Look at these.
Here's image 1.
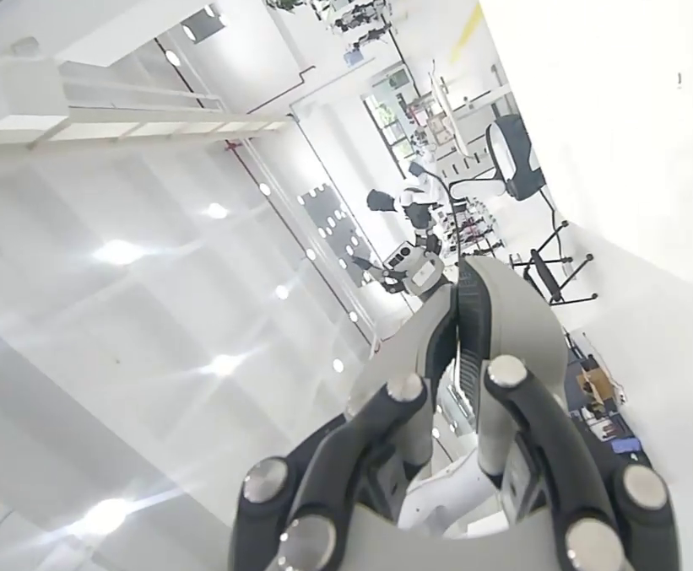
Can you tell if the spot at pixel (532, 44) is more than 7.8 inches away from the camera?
Yep.
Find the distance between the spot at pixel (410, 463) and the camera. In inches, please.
3.5
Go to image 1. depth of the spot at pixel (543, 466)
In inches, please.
2.5
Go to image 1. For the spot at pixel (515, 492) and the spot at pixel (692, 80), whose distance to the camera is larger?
spot at pixel (692, 80)
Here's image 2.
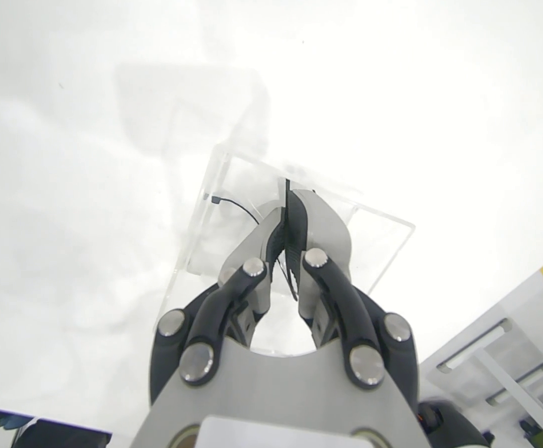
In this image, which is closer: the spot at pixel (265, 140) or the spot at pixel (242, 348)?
spot at pixel (242, 348)
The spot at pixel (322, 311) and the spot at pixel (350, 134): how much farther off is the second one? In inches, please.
1.4
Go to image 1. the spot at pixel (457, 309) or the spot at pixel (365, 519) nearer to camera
spot at pixel (365, 519)
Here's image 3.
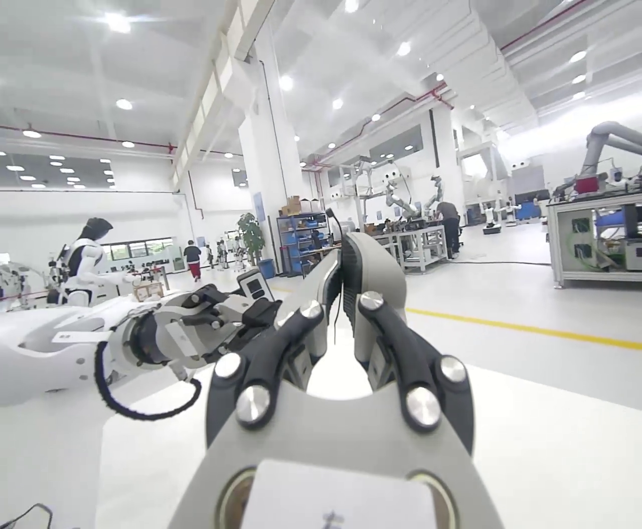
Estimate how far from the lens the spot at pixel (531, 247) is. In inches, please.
170.0
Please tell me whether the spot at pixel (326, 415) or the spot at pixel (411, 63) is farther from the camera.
spot at pixel (411, 63)
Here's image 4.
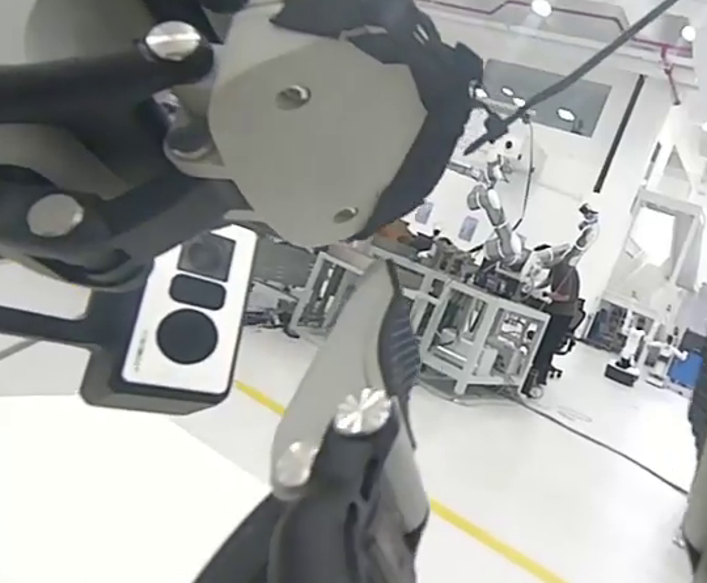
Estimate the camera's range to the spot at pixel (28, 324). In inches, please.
8.7
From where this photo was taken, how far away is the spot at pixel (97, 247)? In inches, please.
4.8
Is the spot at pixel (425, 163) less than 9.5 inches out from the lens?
Yep.
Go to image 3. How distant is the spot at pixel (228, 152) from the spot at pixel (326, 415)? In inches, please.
340.2
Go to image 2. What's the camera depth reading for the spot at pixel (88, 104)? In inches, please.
4.0
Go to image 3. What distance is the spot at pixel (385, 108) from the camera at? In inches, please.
261.9
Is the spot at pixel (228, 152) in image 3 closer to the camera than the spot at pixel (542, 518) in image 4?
Nope.
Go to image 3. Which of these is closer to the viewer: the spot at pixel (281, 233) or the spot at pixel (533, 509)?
spot at pixel (533, 509)
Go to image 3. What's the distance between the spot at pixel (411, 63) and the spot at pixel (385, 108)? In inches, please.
60.0
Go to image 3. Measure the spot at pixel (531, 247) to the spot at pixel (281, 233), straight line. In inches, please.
196.8
